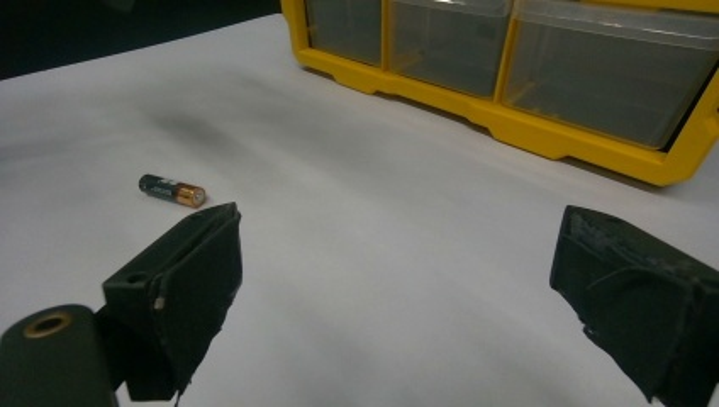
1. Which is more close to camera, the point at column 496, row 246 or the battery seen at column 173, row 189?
point at column 496, row 246
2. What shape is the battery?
a small cylinder
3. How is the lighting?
The lighting is rather dim, with soft shadows on the white surface.
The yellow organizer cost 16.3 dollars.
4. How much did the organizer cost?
16.3 dollars
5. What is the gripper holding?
nothing
